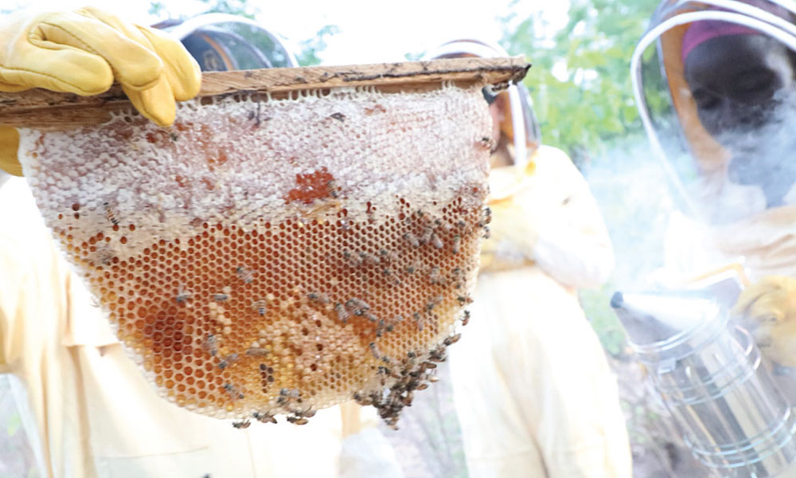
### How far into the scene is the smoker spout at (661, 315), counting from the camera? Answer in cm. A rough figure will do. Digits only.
68

